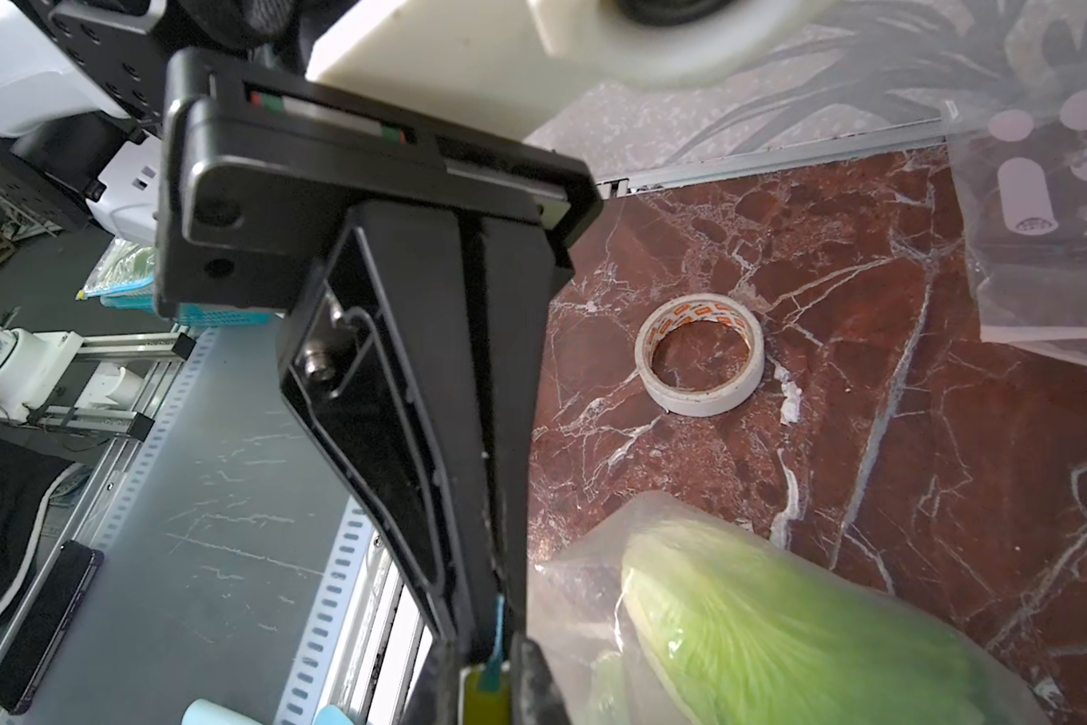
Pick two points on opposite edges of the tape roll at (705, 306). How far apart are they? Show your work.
Actual size ≈ 9.8 cm
Opposite edges: (700, 293), (700, 416)
Size in pixels = 416 − 293 = 123 px
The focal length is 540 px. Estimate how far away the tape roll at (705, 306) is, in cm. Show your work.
Distance = focal length × actual size ÷ size in pixels = 540 × 9.8 ÷ 123 = 43.0 cm
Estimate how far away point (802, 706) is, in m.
0.222
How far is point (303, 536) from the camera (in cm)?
52.3
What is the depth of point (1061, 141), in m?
0.376
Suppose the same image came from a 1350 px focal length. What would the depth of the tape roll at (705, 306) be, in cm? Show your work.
Distance = focal length × actual size ÷ size in pixels = 1350 × 9.8 ÷ 123 = 107.6 cm
